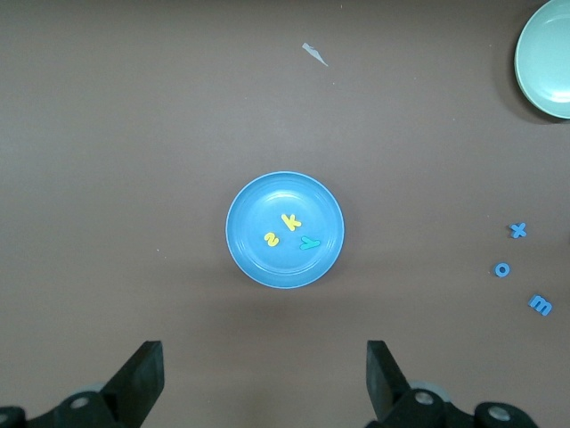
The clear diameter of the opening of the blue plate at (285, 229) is 0.184 metres.
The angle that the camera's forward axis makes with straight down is 4°.
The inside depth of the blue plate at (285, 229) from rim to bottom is 0.017 metres.
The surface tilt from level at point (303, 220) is 1°.
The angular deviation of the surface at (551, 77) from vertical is 89°.
